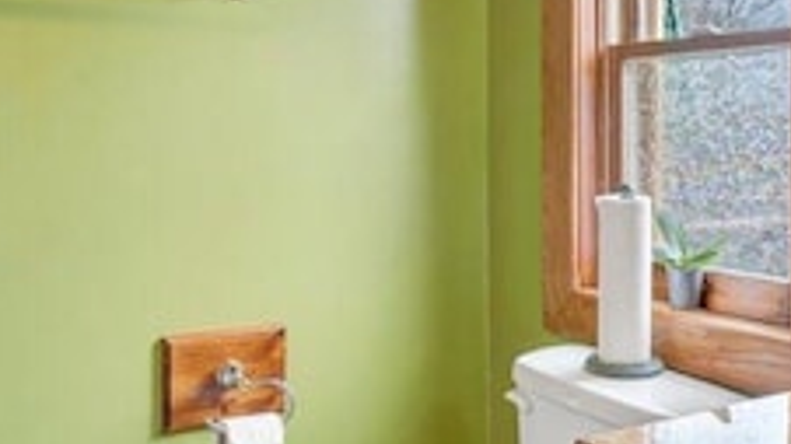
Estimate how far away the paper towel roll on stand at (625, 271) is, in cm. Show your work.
Endpoints: (621, 189), (625, 377)
Physical size ≈ 32.1 cm
Size in pixels = sqrt((625 - 621)^2 + (377 - 189)^2) = 188 px
Focal length ≈ 940 px
Depth = focal length * physical size / size in pixels = 940 * 32.1 / 188 = 160.5 cm
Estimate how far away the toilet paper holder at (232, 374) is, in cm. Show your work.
Endpoints: (156, 380), (288, 380)
Physical size ≈ 25.2 cm
Size in pixels = 288 - 156 = 132 px
Depth = focal length * physical size / size in pixels = 940 * 25.2 / 132 = 179.5 cm
